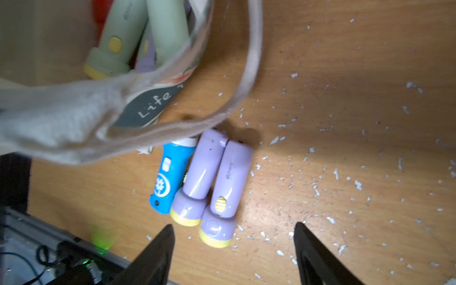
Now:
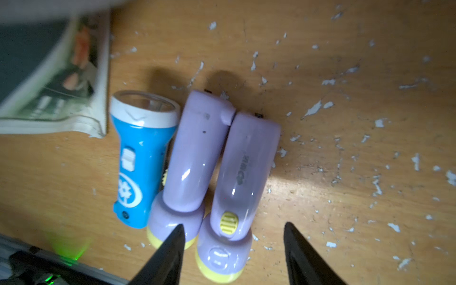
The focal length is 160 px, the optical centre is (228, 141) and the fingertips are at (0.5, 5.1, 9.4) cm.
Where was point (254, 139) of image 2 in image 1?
[237, 154]
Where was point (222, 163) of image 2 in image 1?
[219, 170]
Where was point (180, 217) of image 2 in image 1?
[193, 201]
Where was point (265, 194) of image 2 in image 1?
[247, 194]
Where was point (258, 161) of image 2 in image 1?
[240, 167]
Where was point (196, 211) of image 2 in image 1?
[202, 200]
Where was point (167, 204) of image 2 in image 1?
[186, 193]
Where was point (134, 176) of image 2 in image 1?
[167, 175]
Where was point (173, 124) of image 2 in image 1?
[194, 145]
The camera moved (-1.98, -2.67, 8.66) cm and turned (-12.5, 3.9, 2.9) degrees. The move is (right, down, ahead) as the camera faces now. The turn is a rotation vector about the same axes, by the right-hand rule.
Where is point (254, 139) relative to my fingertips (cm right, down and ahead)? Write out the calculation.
Same point in image 1: (237, 154)
Lens distortion: small
With the camera's turn undone = (237, 154) rotated by (12.5, -3.9, -2.9) degrees = (226, 119)
Parallax in x = 226 - 254 = -28 px
Pixels from centre = 226 - 228 = -2 px
Depth = (focal length * move right - pixels from centre * move ahead) / parallax = (160 * (-1.98) - (-2) * 8.66) / (-28) = (-316.8 - (-17.32)) / (-28) = -299.48 / (-28) = 10.7 cm
Right of the camera = (x - centre x) * depth / focal length = (254 - 228) * 10.7 / 160 = 1.7 cm
Down from the camera = (y - centre y) * depth / focal length = (139 - 141) * 10.7 / 160 = -0.1 cm
Offset = (right, down, depth) - fingertips = (1.7, -0.1, 10.7) - (0.5, 5.1, 9.4) = (1.2, -5.2, 1.3) cm
Would the fingertips close on that exact spot? no
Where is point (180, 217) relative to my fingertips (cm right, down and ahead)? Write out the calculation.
Same point in image 1: (193, 201)
Lens distortion: small
With the camera's turn undone = (193, 201) rotated by (12.5, -3.9, -2.9) degrees = (186, 166)
Parallax in y = 166 - 217 = -51 px
Pixels from centre = 166 - 141 = 25 px
Depth = (focal length * move down - pixels from centre * move ahead) / parallax = (160 * (-2.67) - 25 * 8.66) / (-51) = (-427.2 - 216.5) / (-51) = -643.7 / (-51) = 12.6 cm
Right of the camera ≈ -3.7 cm
Down from the camera ≈ 5.5 cm
Offset = (right, down, depth) - fingertips = (-3.7, 5.5, 12.6) - (0.5, 5.1, 9.4) = (-4.2, 0.4, 3.2) cm
Would the fingertips close on that exact spot? no
